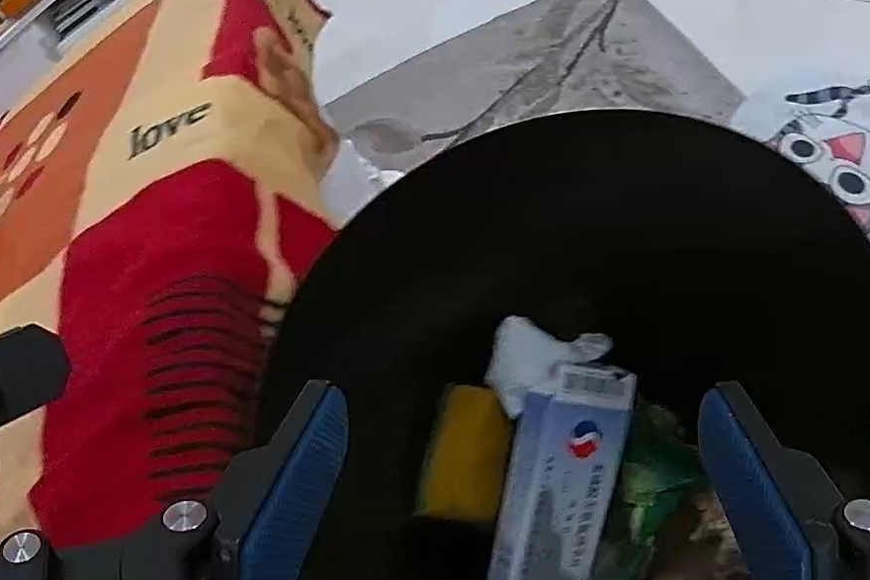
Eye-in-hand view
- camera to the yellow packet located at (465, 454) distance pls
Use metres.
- 0.274 metres.
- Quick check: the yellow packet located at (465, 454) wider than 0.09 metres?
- No.
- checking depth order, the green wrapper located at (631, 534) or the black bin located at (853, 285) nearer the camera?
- The black bin.
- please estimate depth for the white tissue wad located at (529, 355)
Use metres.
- 0.283 metres.
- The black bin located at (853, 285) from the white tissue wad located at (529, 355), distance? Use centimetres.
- 15.7 centimetres.
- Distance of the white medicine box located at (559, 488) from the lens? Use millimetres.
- 261 millimetres.
